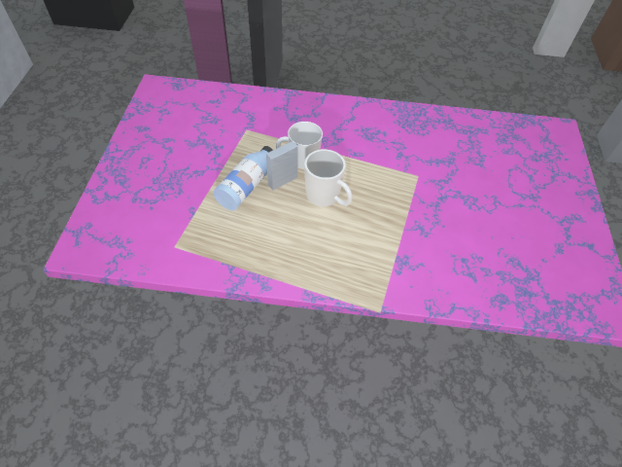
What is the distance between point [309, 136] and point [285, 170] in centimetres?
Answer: 12.4
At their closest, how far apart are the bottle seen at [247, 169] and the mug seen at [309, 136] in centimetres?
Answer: 0.8
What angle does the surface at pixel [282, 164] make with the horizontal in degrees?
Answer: 90
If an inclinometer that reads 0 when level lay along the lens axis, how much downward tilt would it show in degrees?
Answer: 55
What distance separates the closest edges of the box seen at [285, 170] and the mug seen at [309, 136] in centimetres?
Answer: 1.5
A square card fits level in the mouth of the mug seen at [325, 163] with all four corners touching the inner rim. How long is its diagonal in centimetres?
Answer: 7.5
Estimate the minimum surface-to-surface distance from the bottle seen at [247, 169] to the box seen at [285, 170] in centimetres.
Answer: 0.8
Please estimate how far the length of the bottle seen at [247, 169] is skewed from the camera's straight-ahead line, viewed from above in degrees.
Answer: 27
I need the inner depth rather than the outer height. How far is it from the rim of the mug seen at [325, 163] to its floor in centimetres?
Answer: 8.8
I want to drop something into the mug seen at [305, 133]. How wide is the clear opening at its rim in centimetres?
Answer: 7.3
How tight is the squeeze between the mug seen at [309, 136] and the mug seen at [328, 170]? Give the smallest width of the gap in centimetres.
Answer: 3.4
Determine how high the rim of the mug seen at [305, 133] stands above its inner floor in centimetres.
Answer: 7.5
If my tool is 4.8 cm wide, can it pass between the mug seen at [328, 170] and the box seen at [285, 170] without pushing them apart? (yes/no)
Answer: no
